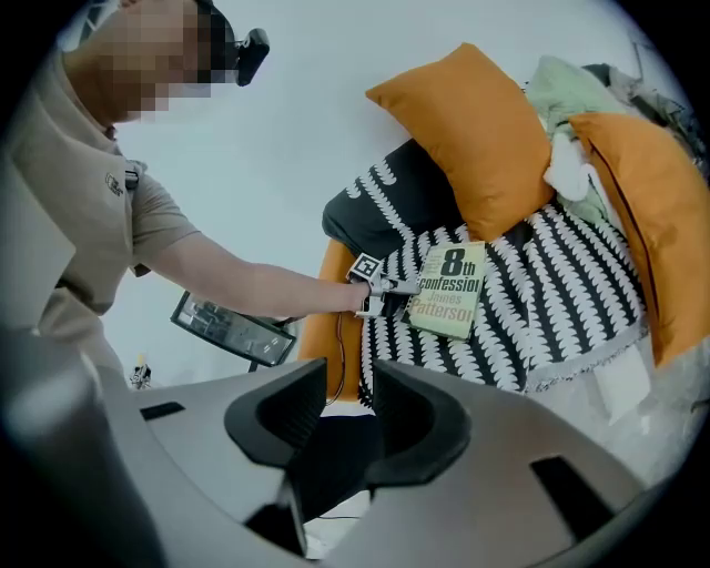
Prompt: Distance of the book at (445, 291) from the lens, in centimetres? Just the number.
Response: 38.7

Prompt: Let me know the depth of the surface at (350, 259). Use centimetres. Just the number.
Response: 65.7

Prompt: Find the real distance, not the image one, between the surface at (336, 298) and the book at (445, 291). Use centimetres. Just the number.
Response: 26.8

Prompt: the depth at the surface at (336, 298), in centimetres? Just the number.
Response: 39.2

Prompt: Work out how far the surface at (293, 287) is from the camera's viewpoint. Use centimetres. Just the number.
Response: 33.2

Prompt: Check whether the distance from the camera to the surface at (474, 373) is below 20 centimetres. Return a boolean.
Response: False

